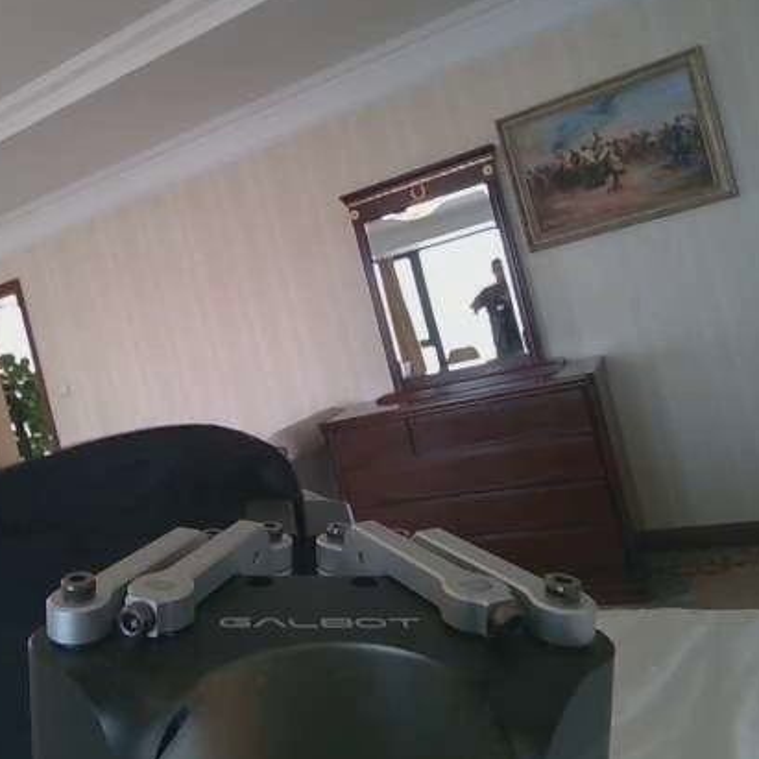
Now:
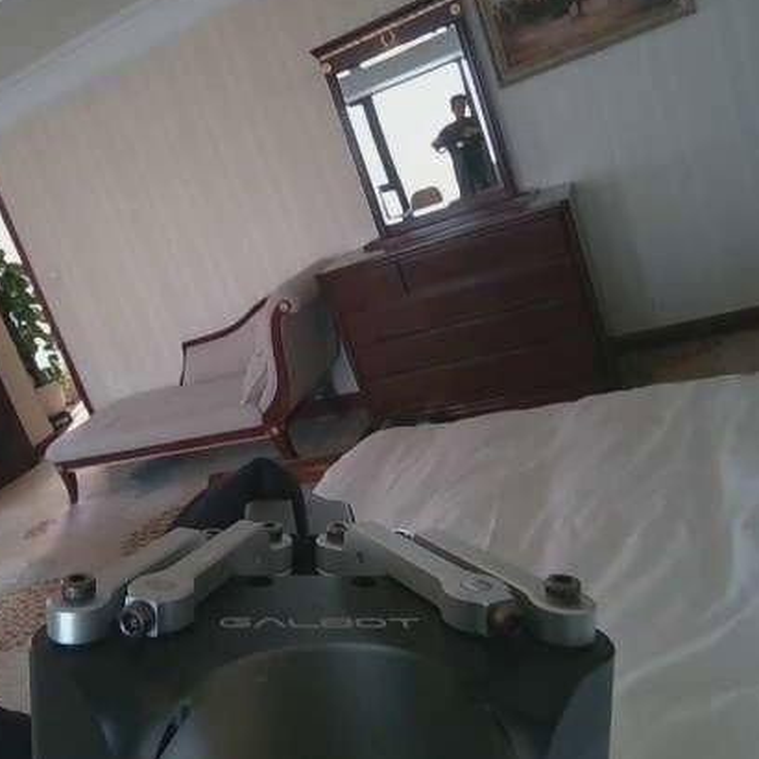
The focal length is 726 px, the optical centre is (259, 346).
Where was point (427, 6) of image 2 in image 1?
[459, 165]
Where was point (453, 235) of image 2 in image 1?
[470, 398]
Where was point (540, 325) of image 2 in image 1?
[558, 508]
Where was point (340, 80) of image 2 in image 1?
[373, 230]
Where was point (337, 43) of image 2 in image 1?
[366, 192]
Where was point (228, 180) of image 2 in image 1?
[246, 315]
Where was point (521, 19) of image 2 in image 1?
[555, 186]
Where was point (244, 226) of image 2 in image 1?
[258, 363]
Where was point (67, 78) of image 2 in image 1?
[104, 201]
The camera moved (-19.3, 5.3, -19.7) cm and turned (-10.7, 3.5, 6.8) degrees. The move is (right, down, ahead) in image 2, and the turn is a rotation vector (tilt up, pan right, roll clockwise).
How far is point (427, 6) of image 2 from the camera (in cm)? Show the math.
In image 1: (459, 165)
Lens distortion: small
Without the rotation = (459, 165) rotated by (10.7, -3.5, -6.8) degrees = (392, -6)
Shift in x = 392 − 427 = -35 px
Pixels from centre = 392 − 259 = 133 px
Depth = (focal length × move right − pixels from centre × move ahead) / shift = (726 × (-19.3) − 133 × (-19.7)) / (-35) = (-14011.8 − (-2620.1)) / (-35) = -11391.7 / (-35) = 325.5 cm
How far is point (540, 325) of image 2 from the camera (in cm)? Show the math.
In image 1: (558, 508)
Lens distortion: small
Without the rotation = (558, 508) rotated by (10.7, -3.5, -6.8) degrees = (511, 336)
Shift in x = 511 − 540 = -29 px
Pixels from centre = 511 − 259 = 252 px
Depth = (focal length × move right − pixels from centre × move ahead) / shift = (726 × (-19.3) − 252 × (-19.7)) / (-29) = (-14011.8 − (-4964.4)) / (-29) = -9047.4 / (-29) = 312.0 cm
